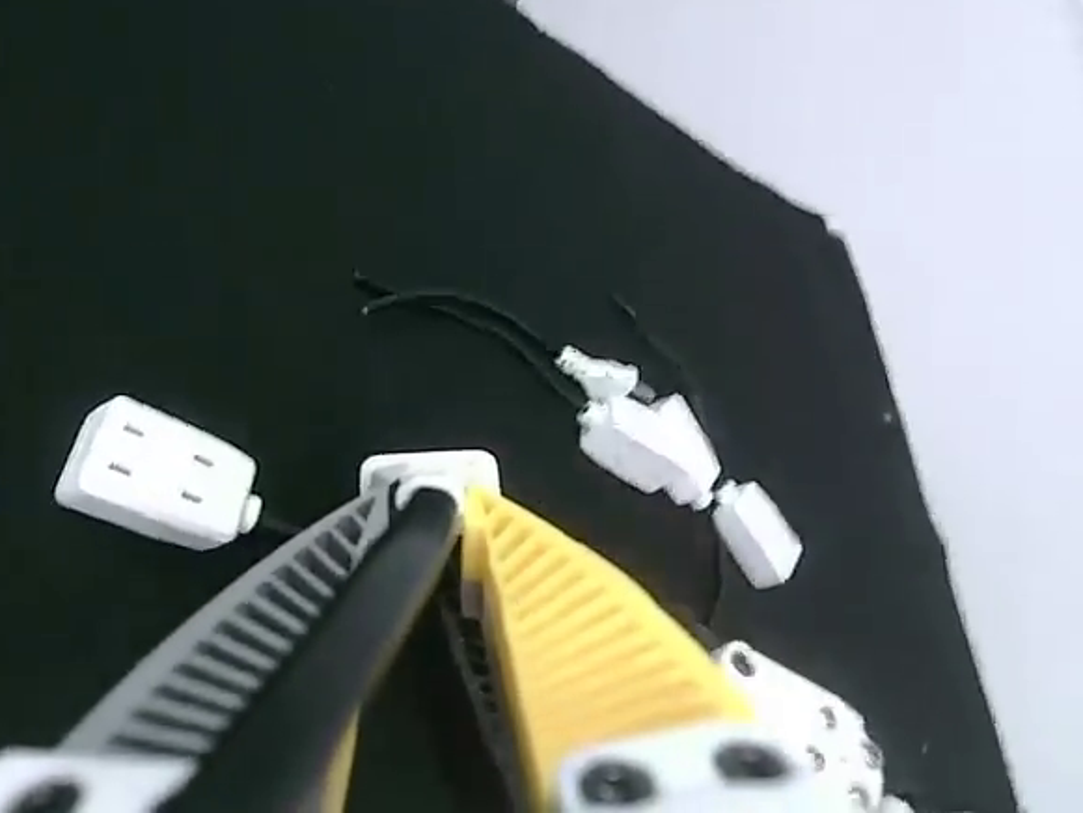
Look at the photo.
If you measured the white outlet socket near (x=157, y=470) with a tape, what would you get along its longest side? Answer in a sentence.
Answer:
End to end, the white outlet socket near (x=157, y=470) spans about 5.9 cm.
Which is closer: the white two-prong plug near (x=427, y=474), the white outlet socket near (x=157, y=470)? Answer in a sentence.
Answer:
Of the white two-prong plug near (x=427, y=474) and the white outlet socket near (x=157, y=470), the shallower in depth is the white two-prong plug.
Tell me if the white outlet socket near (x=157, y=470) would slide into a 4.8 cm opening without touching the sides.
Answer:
Yes.
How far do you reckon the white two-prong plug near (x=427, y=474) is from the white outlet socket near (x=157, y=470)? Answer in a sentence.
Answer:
Taking depth into account, the white two-prong plug near (x=427, y=474) and the white outlet socket near (x=157, y=470) are 14.3 cm apart.
